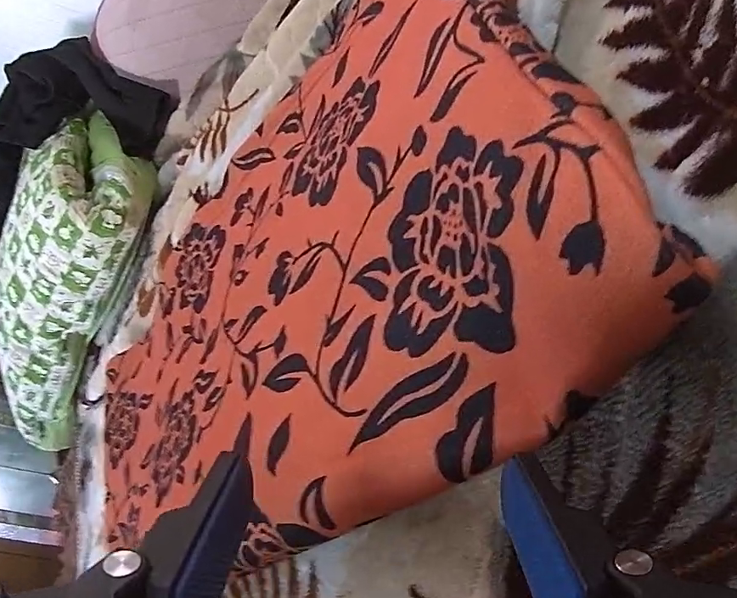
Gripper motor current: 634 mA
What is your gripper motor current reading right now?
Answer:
My gripper motor current reads 634 mA.
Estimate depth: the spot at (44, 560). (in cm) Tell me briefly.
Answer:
Measured from the camera, the spot at (44, 560) is 93 centimetres away.
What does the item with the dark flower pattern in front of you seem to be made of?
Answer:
It seems to be made of a soft fabric, perhaps fleece.
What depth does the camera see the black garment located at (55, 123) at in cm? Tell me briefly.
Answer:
The estimated depth of the black garment located at (55, 123) from the camera is 59 centimetres.
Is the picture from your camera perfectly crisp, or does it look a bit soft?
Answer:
It looks a bit soft, with fine details slightly smeared.
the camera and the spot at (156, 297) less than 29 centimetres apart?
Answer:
Nope.
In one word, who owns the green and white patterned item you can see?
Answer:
Unknown
